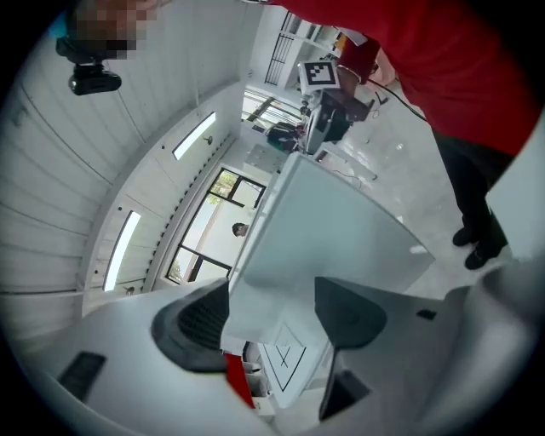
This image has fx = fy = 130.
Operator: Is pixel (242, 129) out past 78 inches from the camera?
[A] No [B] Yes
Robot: B
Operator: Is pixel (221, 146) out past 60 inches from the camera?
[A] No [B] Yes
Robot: B
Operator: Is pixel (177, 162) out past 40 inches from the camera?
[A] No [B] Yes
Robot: B
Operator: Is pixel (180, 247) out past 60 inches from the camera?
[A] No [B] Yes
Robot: B
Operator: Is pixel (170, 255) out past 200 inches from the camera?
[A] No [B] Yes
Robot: A
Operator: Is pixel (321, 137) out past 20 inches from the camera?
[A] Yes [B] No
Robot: B
